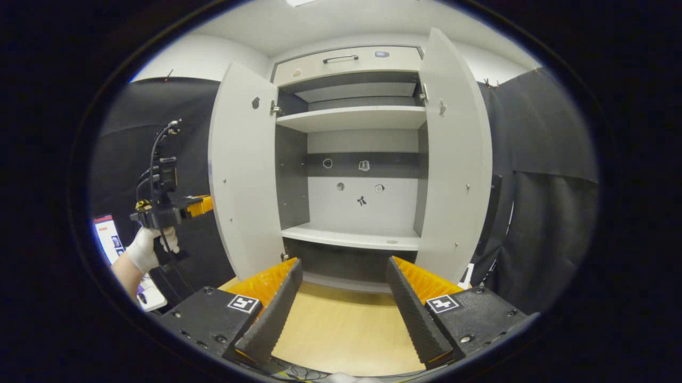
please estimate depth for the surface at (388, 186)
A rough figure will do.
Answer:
about 30 inches
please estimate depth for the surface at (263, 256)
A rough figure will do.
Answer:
about 19 inches
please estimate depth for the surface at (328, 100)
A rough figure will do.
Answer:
about 28 inches
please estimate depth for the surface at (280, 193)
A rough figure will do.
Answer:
about 24 inches
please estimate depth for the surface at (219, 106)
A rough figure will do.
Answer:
about 10 inches
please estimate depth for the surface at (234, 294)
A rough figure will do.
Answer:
about 3 inches
